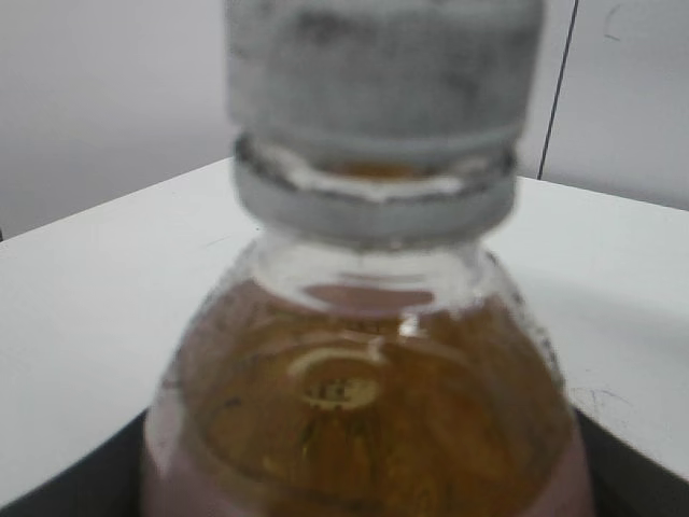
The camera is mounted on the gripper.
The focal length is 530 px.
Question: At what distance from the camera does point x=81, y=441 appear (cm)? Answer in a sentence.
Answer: Point x=81, y=441 has a depth from the camera of 24.7 cm.

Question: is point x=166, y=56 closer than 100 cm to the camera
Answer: Yes.

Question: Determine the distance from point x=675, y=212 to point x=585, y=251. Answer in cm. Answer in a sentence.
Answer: Going straight from point x=675, y=212 to point x=585, y=251 covers 14.3 cm.

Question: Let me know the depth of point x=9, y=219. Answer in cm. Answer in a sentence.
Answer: The camera sees point x=9, y=219 at a depth of 57.1 cm.

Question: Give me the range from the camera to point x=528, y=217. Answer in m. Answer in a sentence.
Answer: Point x=528, y=217 is at a depth of 0.493 m.

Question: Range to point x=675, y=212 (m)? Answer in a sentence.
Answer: Relative to the camera, point x=675, y=212 sits at a depth of 0.508 m.

